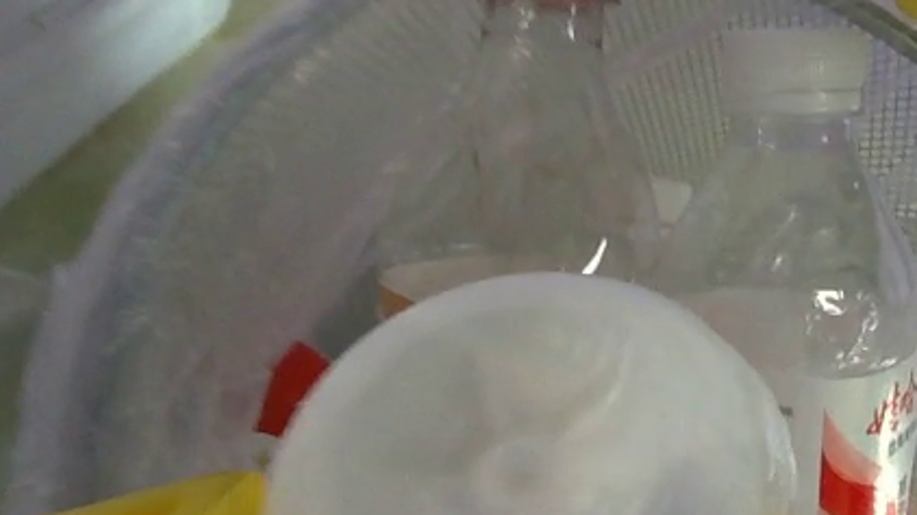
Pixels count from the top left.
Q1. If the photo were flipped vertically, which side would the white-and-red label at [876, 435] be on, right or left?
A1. right

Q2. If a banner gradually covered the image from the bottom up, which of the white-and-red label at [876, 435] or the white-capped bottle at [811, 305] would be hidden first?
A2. the white-and-red label

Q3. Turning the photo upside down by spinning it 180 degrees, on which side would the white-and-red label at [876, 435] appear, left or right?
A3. left

